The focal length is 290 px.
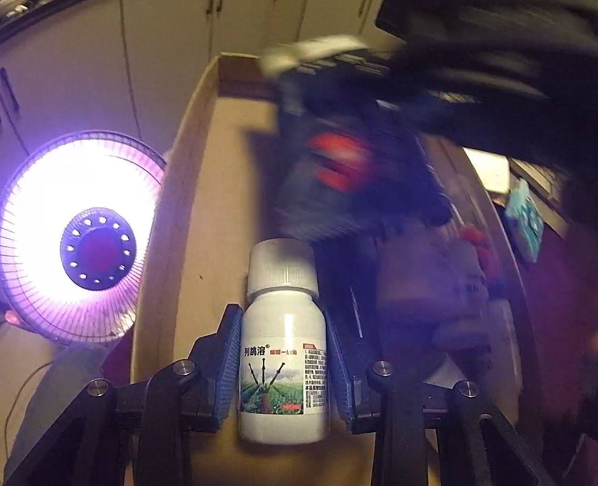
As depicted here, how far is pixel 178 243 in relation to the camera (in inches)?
5.05

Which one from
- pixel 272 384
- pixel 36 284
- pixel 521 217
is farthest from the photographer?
pixel 36 284

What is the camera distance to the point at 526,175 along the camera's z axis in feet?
0.867

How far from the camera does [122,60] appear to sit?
23.76 inches

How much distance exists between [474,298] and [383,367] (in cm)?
8.1

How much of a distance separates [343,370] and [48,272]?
541mm

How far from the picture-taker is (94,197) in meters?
0.435

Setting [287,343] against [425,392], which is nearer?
[425,392]

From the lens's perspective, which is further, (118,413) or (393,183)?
(393,183)

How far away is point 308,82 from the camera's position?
0.380 ft

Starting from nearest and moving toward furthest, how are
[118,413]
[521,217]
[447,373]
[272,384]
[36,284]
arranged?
[118,413] < [272,384] < [447,373] < [521,217] < [36,284]

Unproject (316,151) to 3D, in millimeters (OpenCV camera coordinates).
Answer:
(7, -34, 106)

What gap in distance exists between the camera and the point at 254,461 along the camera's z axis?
0.098 metres

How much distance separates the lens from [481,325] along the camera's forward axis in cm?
12.2

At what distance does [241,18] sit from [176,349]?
1274 mm

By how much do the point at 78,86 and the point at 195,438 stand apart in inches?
33.34

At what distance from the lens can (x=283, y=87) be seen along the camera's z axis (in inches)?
4.68

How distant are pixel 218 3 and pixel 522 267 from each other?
45.34 inches

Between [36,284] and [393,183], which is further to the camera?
[36,284]

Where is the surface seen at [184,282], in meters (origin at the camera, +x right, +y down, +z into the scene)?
(-0.055, 0.019, 0.131)

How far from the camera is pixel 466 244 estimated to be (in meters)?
0.151

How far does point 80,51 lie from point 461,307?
0.874m

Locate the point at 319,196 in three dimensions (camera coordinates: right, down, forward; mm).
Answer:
(8, -16, 103)
